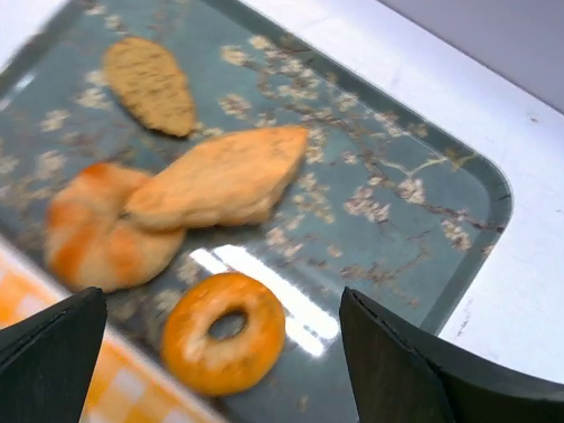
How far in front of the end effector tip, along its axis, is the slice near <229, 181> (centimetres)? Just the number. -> 16.4
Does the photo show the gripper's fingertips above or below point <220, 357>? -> Above
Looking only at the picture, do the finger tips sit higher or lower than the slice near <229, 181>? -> Lower
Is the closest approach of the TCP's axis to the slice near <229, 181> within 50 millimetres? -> No
